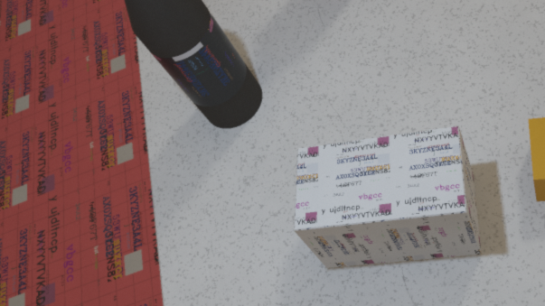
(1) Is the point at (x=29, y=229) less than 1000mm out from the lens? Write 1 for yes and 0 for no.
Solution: 0
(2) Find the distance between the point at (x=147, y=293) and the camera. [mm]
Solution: ~1637mm
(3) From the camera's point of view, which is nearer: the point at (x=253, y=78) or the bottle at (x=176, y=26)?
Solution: The bottle at (x=176, y=26)
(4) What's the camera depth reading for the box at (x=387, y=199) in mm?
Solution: ~483mm
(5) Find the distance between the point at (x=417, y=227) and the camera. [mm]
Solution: ~483mm
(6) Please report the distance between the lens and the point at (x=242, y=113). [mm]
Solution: ~651mm
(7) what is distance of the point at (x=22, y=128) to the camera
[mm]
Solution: ~2061mm
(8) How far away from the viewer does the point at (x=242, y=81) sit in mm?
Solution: ~632mm
